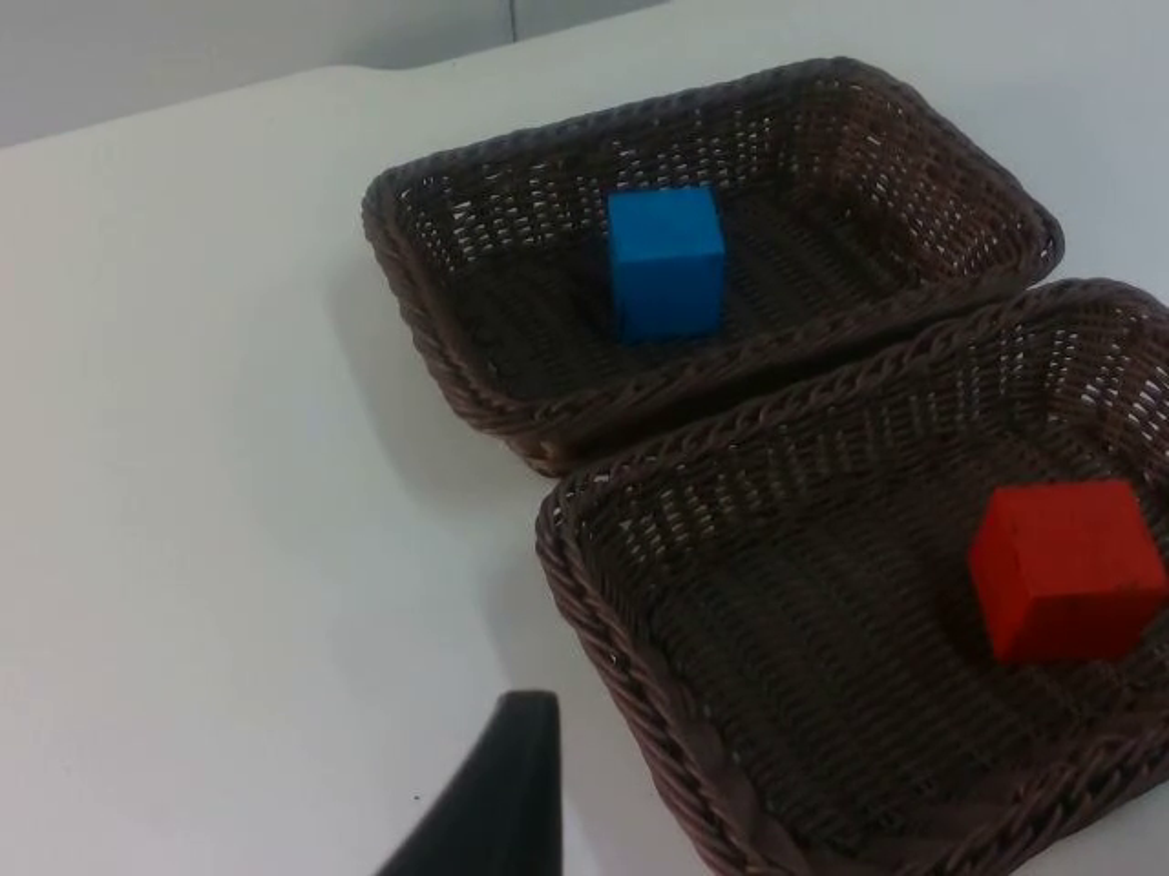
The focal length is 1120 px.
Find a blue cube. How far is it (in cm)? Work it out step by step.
Location: (665, 263)
Edges: (663, 188), (672, 339)
Size in the image = √((672 - 663)² + (339 - 188)²) = 151 px
Actual size ≈ 7.1 cm
Distance from the camera = focal length × actual size / size in the image = 1120 × 7.1 / 151 = 52.7 cm
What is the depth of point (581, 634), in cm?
38.9
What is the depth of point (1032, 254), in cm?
50.0
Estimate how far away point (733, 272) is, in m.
0.576
